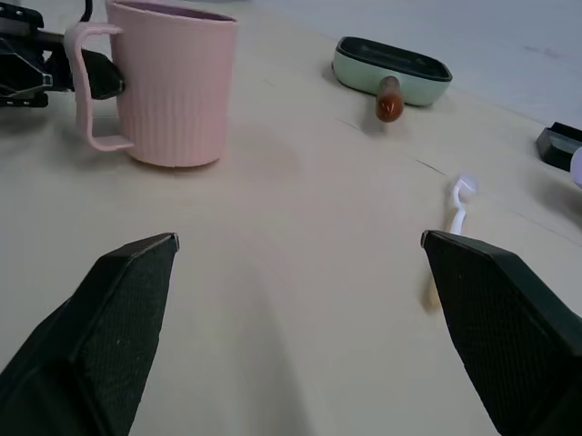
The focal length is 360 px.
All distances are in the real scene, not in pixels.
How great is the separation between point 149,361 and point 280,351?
0.304 feet

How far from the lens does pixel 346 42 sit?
0.56 meters

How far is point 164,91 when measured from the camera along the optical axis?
217mm

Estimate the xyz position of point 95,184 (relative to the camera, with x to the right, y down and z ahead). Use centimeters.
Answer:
(-11.9, -2.0, 22.3)

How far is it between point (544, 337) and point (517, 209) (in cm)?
32.4

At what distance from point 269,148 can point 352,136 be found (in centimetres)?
10.5

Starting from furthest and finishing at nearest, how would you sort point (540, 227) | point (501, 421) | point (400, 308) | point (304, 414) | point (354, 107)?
point (354, 107) → point (540, 227) → point (400, 308) → point (304, 414) → point (501, 421)

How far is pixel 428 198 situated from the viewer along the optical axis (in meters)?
0.31

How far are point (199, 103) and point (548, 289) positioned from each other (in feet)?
0.69

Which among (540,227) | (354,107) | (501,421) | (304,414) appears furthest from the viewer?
(354,107)

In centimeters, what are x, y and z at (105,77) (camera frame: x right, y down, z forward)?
(-10.7, -8.3, 21.1)

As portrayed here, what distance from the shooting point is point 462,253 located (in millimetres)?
83

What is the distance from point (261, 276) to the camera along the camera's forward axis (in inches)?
7.71

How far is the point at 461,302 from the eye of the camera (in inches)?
3.24

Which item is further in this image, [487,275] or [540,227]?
[540,227]

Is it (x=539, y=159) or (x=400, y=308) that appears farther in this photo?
(x=539, y=159)

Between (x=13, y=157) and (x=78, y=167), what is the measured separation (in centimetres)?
3.8

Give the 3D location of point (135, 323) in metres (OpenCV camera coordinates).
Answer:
(-0.031, 0.022, 0.073)

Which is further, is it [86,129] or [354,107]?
[354,107]

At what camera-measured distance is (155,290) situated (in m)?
0.08

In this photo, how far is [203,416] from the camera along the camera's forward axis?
133 millimetres

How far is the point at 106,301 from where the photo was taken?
62 millimetres

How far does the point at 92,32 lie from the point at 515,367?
0.23m
